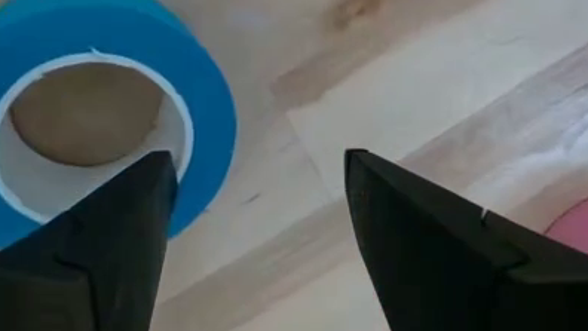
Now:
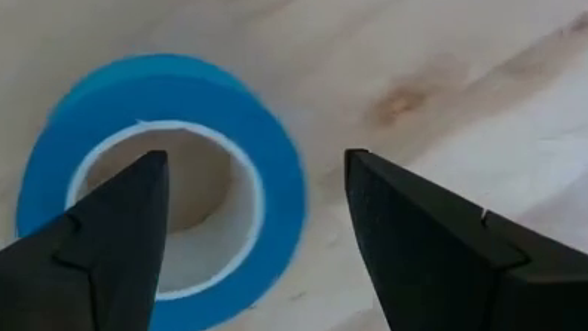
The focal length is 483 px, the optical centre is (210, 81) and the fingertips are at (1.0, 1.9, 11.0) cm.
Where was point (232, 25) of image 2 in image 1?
out of view
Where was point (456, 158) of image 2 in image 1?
[407, 64]
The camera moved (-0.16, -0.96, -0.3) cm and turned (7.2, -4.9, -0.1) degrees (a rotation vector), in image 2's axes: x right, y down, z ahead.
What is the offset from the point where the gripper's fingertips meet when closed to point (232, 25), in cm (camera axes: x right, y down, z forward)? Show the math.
In image 1: out of view, so can't triangulate
Estimated depth ≈ 12.0 cm
Right of the camera = (x - centre x) × depth / focal length = (232 - 210) × 12.0 / 483 = 0.5 cm
Down from the camera = (y - centre y) × depth / focal length = (25 - 81) × 12.0 / 483 = -1.4 cm
From the fingertips = (right, down, depth) - fingertips = (0.5, -1.4, 12.0) - (1.0, 1.9, 11.0) = (-0.5, -3.3, 1.0) cm
Would closing now pinch that exact spot? no
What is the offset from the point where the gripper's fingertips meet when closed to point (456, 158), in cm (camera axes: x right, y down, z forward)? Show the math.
In image 1: (407, 64)
Lens distortion: small
Corrected for the turn = (407, 64) rotated by (-7.2, 4.9, 0.1) degrees = (458, 126)
Disparity in y = 126 - 158 = -32 px
Pixels from centre = 126 - 81 = 45 px
Depth = (focal length × move down - pixels from centre × move ahead) / disparity = (483 × (-0.96) - 45 × (-0.3)) / (-32) = (-463.68 - (-13.5)) / (-32) = -450.18 / (-32) = 14.1 cm
Right of the camera = (x - centre x) × depth / focal length = (456 - 210) × 14.1 / 483 = 7.2 cm
Down from the camera = (y - centre y) × depth / focal length = (158 - 81) × 14.1 / 483 = 2.2 cm
From the fingertips = (right, down, depth) - fingertips = (7.2, 2.2, 14.1) - (1.0, 1.9, 11.0) = (6.2, 0.3, 3.1) cm
Would closing now pinch that exact spot? no
